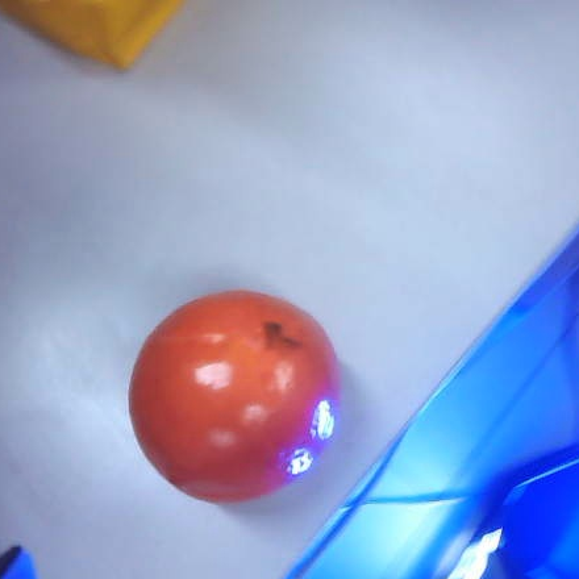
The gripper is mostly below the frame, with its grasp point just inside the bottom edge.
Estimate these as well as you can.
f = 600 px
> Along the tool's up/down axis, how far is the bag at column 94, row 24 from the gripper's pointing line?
Up by 62 mm.
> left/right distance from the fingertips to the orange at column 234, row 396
Left by 17 mm.
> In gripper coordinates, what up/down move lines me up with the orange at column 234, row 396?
Down by 34 mm.
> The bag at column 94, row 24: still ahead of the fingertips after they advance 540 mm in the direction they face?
No.
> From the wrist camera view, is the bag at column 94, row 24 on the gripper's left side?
Yes.
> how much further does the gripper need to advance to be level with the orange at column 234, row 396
88 mm.
